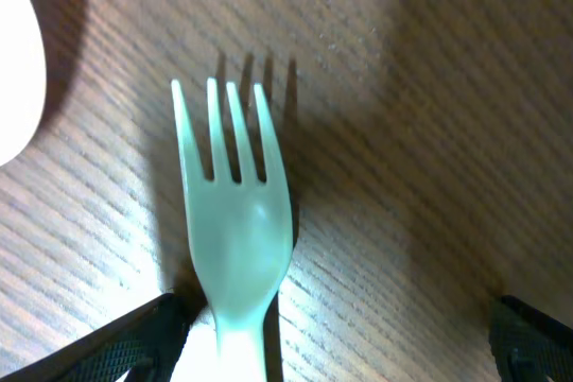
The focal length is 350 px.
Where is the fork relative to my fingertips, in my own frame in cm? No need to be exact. 2 left, 3 up, 0 back
